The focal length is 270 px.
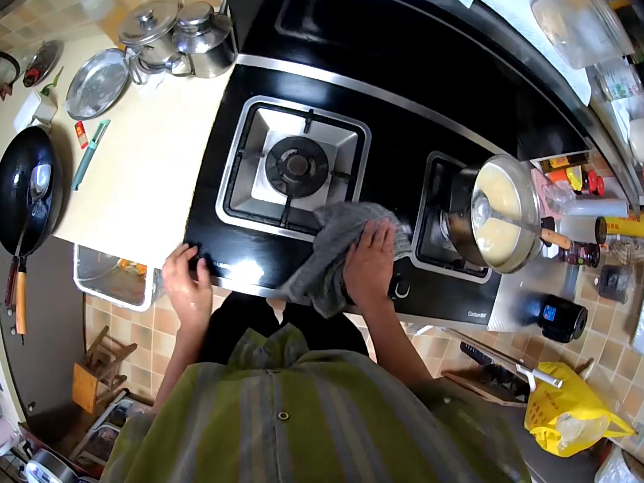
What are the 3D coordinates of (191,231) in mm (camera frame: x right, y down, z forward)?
(-375, -31, 726)

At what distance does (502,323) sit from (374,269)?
543 millimetres

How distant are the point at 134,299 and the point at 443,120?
2.951 feet

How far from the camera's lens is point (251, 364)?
0.392 meters

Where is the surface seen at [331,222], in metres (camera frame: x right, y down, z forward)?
(0.018, -0.036, 0.522)

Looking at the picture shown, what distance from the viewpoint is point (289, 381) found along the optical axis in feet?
0.957

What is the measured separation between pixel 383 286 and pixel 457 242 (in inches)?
7.49

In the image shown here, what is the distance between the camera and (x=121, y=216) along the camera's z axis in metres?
0.485

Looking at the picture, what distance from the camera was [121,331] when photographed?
1.139 metres

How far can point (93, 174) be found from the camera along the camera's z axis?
450 millimetres

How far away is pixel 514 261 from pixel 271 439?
0.573 meters

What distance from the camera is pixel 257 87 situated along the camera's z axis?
1.028 meters

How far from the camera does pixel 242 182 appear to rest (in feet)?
1.706

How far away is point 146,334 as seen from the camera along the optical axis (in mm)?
1203

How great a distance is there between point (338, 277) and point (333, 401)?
292mm

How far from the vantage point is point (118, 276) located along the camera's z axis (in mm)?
644

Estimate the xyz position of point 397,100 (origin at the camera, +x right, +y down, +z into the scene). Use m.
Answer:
(0.187, -0.337, 0.578)
